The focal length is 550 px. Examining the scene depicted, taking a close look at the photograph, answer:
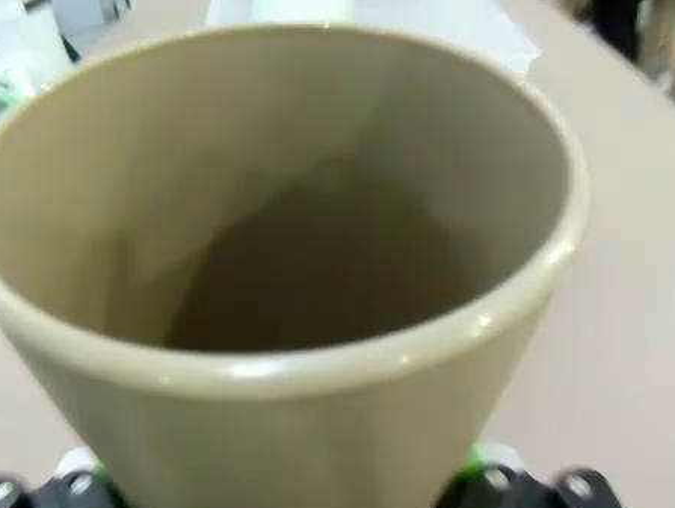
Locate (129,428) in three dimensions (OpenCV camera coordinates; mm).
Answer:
(-25, 21, 61)

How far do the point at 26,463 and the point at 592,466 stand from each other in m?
0.23

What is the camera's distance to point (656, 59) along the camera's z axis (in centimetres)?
190.8

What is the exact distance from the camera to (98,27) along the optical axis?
3403mm

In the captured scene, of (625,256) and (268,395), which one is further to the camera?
(625,256)

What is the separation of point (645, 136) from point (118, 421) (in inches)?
16.70

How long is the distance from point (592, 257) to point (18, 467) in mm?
298

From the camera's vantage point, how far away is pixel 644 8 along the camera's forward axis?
73.23 inches

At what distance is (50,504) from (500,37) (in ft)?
1.20

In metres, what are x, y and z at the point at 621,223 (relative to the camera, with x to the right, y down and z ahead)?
(0.170, -0.017, 0.298)

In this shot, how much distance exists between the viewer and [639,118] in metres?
0.39

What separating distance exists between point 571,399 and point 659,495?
5.8cm

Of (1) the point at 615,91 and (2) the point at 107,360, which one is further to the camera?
(1) the point at 615,91

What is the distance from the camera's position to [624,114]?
401 mm

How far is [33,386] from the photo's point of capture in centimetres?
22.5

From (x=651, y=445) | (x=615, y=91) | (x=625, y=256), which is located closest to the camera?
(x=651, y=445)

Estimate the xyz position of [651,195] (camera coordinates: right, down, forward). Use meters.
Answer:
(0.206, -0.036, 0.317)

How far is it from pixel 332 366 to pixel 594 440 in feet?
0.62

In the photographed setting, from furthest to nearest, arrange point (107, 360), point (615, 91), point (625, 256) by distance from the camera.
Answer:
1. point (615, 91)
2. point (625, 256)
3. point (107, 360)

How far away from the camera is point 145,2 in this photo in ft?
2.41

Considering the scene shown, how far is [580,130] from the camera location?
1.244 ft

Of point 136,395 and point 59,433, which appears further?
point 59,433

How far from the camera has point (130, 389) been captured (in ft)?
0.17
